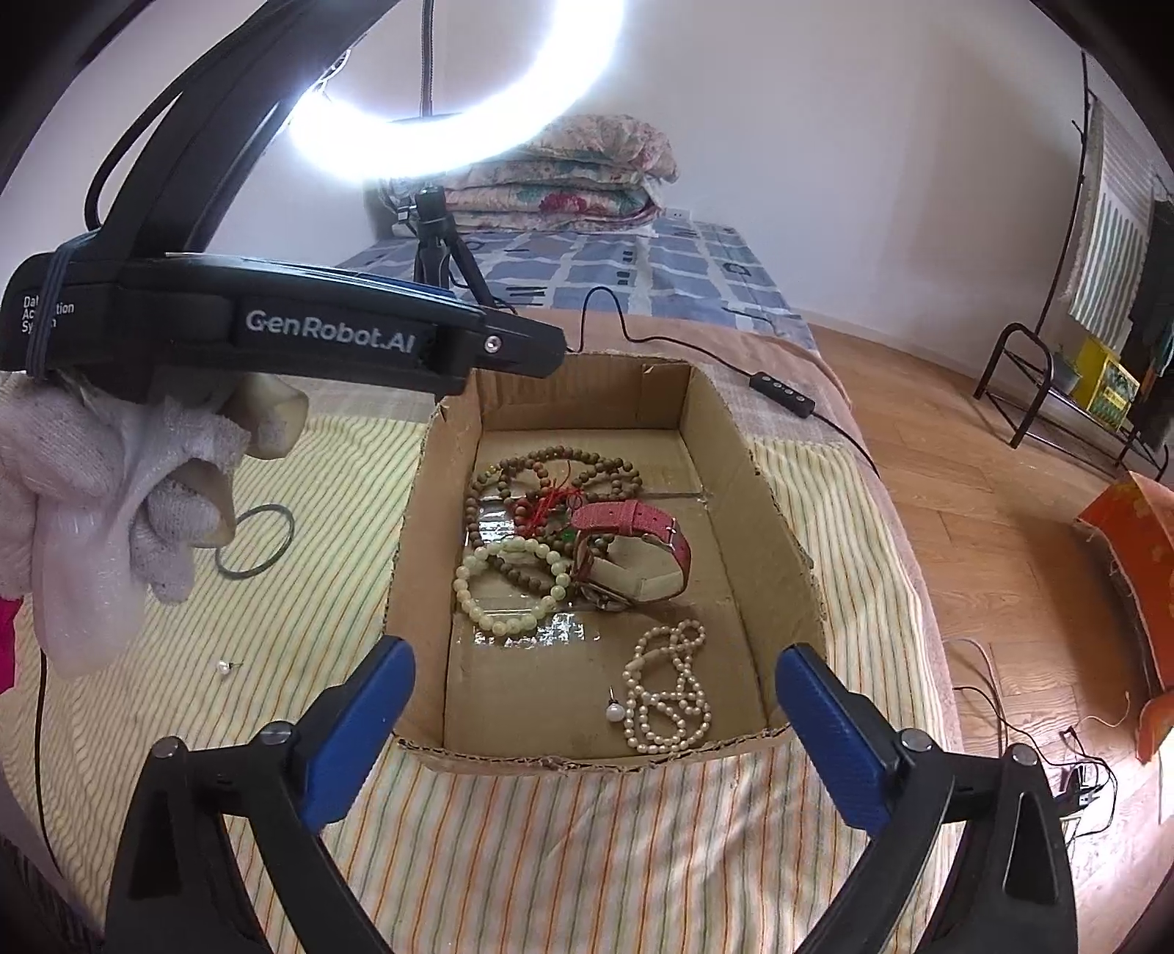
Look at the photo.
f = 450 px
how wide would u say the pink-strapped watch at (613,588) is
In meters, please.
0.058
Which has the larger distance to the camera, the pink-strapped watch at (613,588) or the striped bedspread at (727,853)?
pink-strapped watch
